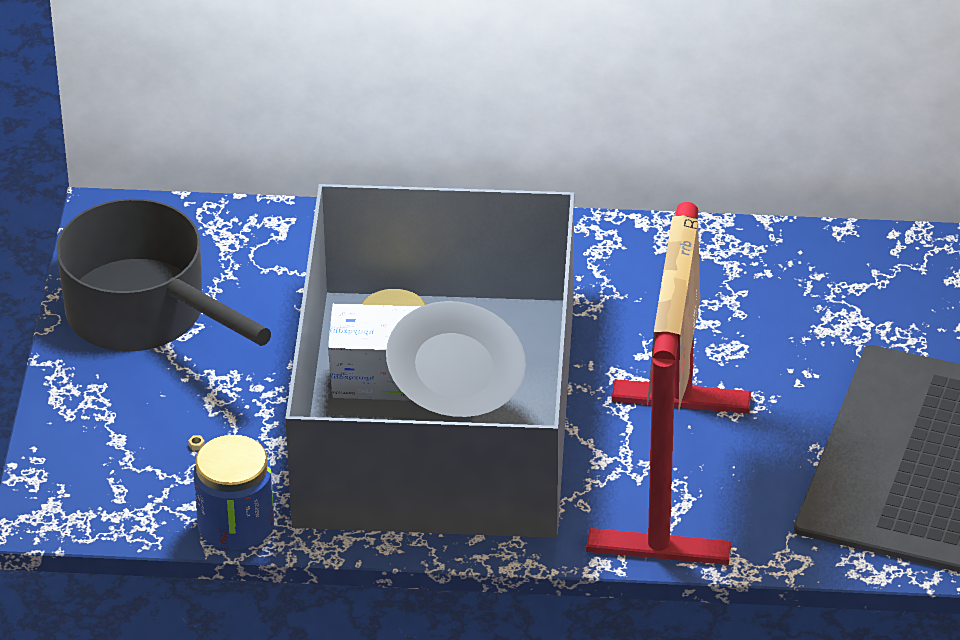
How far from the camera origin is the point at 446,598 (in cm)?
544.5

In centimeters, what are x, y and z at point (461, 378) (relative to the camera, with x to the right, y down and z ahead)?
(-2.1, 6.7, 458.1)

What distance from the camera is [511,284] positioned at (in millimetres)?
4806

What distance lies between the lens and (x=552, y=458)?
444.4cm

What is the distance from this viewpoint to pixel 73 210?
4955 mm

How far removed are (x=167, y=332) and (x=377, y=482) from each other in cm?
41.1

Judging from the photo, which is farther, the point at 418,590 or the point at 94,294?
the point at 418,590

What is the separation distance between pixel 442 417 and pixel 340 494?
0.22 metres

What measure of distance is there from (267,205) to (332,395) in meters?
0.36

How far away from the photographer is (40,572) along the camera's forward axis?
5489 mm

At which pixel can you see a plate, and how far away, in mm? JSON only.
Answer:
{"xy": [455, 358], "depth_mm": 4597}

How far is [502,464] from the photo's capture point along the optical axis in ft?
14.62

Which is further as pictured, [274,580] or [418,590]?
[418,590]

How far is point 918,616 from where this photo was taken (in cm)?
541.1

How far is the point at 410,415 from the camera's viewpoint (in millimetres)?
4673

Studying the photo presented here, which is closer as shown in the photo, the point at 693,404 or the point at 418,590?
the point at 693,404

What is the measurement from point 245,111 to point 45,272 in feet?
3.50

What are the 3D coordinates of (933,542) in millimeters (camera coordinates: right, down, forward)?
(507, 249, 4498)
